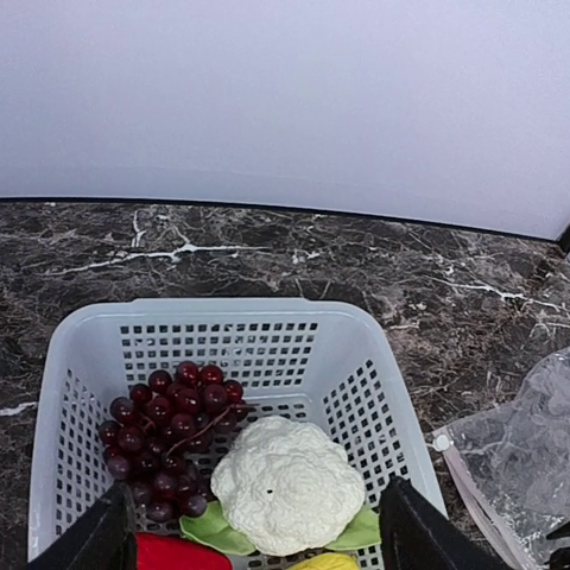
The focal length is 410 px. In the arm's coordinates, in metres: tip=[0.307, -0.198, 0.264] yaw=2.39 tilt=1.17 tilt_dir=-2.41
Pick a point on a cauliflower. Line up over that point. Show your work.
Cauliflower: pixel (287, 489)
Going straight down, the gripper lands at: (203, 557)
Gap right in the image ≈ 0.053 m
Gap up in the image ≈ 0.047 m
Image right, in the arm's axes = (cos(yaw), sin(yaw)) = (cos(2.39), sin(2.39)) = (-0.731, 0.683)
Image up, in the arm's axes = (-sin(yaw), cos(yaw)) = (-0.683, -0.731)
Move = gap right * image right + gap up * image up = 0.053 * (-0.731, 0.683) + 0.047 * (-0.683, -0.731) = (-0.071, 0.002) m
New position = tip + move = (0.307, -0.198) + (-0.071, 0.002) = (0.236, -0.196) m
Length of the move = sqrt((-0.071)^2 + 0.002^2) = 0.071 m
Lined up already (within 0.02 m)? 0.071 >= 0.02, so no
